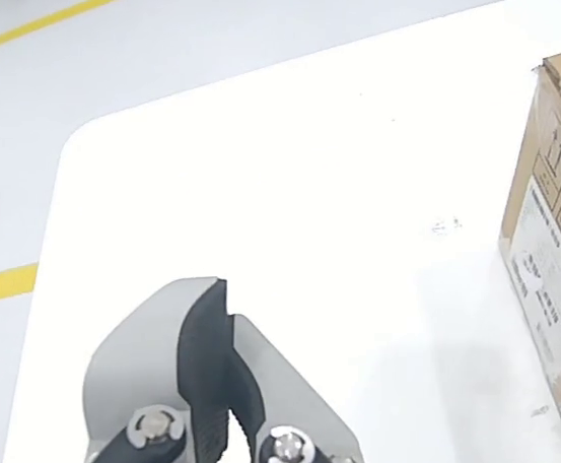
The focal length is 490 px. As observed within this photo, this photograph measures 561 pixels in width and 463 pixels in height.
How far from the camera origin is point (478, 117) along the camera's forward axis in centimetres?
49.7

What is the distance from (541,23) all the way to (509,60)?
0.201ft

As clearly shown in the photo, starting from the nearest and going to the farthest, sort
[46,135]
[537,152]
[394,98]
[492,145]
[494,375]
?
1. [537,152]
2. [494,375]
3. [492,145]
4. [394,98]
5. [46,135]

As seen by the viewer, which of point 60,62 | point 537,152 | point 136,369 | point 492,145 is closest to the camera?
point 136,369

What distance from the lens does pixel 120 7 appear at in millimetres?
2120

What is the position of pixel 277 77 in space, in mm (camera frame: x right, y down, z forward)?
(-5, -174, 597)

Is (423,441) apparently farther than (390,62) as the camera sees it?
No

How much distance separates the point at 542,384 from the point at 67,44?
7.203ft

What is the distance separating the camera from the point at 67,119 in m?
1.738

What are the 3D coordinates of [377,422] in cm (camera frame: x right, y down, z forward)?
(7.1, 13.7, 34.1)

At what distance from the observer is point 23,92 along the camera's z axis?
1.916 meters

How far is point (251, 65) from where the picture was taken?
5.483 ft

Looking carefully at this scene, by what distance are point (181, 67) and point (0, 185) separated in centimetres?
74.2

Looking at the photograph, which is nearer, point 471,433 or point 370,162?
point 471,433

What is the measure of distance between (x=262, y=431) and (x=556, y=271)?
26.7 cm

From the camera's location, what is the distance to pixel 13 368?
1.152 metres

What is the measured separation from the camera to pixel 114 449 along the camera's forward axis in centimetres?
7.9

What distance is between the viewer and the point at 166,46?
1.856m

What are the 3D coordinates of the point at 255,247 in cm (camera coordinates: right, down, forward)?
(-2.4, 1.5, 45.9)

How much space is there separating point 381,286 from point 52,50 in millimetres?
2094

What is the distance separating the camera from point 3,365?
1.162 meters

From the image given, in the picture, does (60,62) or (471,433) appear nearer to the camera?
(471,433)

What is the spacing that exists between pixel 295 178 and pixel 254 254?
0.308ft
